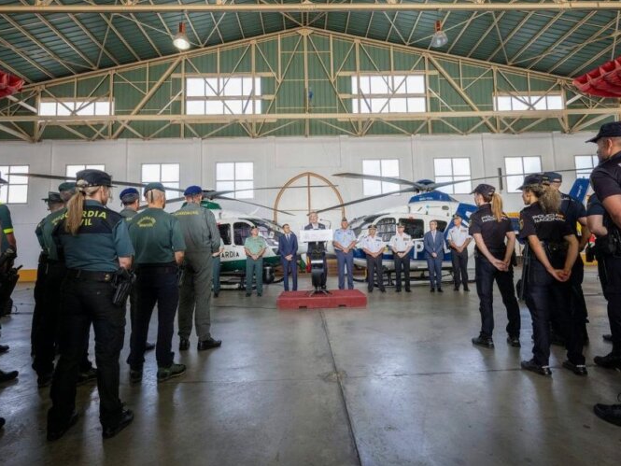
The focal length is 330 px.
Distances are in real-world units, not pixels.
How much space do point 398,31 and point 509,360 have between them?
1357 centimetres

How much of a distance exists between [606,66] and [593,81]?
34 centimetres

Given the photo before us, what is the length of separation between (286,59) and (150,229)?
13.2m

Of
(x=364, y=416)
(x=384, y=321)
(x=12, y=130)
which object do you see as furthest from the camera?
(x=12, y=130)

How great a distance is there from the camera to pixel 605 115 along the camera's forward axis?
1253 cm

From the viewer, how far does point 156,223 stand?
2.89m

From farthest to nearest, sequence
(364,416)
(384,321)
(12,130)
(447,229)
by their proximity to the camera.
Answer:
(12,130), (447,229), (384,321), (364,416)

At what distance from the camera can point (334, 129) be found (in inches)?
561

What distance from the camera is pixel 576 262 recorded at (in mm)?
3151

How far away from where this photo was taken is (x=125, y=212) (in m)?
3.49

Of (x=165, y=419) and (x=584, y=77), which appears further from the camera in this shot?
(x=584, y=77)

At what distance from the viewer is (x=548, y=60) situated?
1290 centimetres

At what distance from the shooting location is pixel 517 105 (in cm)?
1403

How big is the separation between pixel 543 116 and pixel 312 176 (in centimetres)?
871

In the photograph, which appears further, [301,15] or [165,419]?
[301,15]

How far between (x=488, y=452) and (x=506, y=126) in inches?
625

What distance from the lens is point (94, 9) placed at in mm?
6746

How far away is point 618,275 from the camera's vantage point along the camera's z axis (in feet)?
6.57

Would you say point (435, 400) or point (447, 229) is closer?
point (435, 400)

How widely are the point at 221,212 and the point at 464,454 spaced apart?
891cm

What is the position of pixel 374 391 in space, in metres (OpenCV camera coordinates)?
(0.48, 1.17, 2.42)

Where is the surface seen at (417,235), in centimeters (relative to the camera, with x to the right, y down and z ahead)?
(288, 7, 877)

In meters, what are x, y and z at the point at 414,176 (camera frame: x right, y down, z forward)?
(4.40, -2.38, 13.90)
